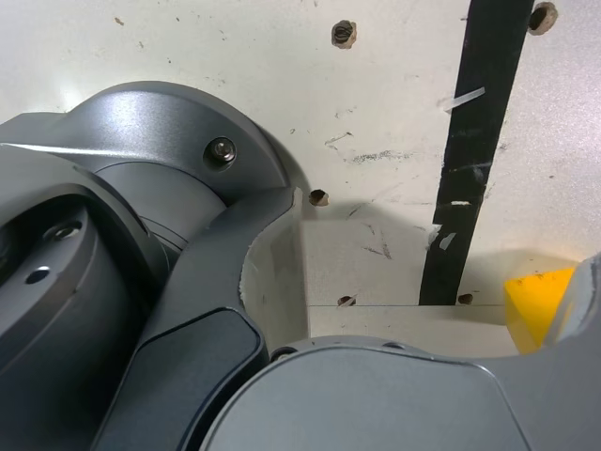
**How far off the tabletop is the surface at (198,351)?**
10.3 cm.

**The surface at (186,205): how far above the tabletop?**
4.0 cm.

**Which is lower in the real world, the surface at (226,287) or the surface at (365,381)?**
The surface at (226,287).

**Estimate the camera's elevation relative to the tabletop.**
14.1 cm.

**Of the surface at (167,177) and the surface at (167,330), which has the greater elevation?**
The surface at (167,330).

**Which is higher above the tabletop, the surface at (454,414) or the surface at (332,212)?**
The surface at (454,414).

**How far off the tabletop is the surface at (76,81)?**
0.0 cm.

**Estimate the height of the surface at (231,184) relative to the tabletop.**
1.9 cm.

